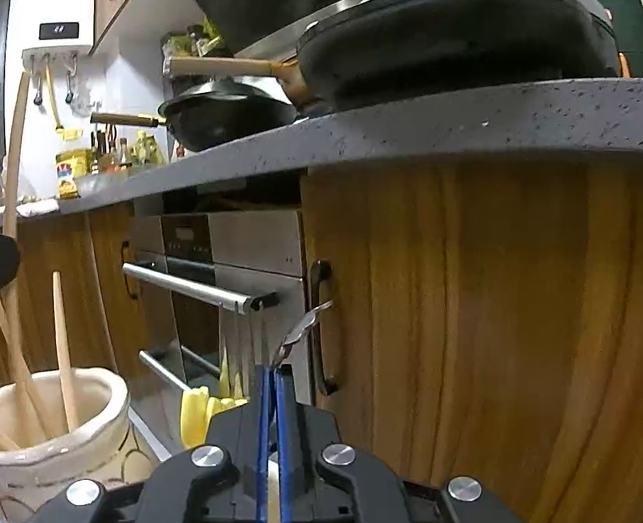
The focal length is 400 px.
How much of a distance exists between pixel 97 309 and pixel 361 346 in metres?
1.153

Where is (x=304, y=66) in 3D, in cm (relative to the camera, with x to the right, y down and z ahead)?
(-1.1, -17.8, 33.0)

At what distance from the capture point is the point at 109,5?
1228mm

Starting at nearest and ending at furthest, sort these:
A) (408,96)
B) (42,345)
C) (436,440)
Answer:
1. (408,96)
2. (436,440)
3. (42,345)

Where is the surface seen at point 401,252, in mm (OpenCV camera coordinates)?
(70, -8, 341)

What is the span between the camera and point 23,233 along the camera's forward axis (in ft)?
3.288

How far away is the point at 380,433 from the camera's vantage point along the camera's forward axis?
1.293ft

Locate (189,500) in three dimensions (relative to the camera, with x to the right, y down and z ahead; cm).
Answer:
(-2.4, 4.5, 6.1)

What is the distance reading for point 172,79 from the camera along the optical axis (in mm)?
1453

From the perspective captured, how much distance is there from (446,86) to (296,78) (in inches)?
17.20

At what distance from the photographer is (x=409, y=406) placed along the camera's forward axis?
36.0cm

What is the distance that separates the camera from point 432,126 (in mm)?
266

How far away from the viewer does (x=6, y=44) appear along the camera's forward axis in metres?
1.297

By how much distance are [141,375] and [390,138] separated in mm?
1016

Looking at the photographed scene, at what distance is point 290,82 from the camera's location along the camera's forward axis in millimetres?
648

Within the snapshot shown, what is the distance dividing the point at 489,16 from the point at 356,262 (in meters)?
0.250

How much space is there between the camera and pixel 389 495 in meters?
0.067

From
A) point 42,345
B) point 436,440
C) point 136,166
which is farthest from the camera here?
point 136,166

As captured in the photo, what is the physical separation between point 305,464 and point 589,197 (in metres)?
0.245

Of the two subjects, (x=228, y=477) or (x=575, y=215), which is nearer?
(x=228, y=477)

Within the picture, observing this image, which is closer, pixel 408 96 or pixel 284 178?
pixel 408 96

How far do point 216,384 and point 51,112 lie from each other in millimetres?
1574

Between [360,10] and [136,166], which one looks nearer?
[360,10]
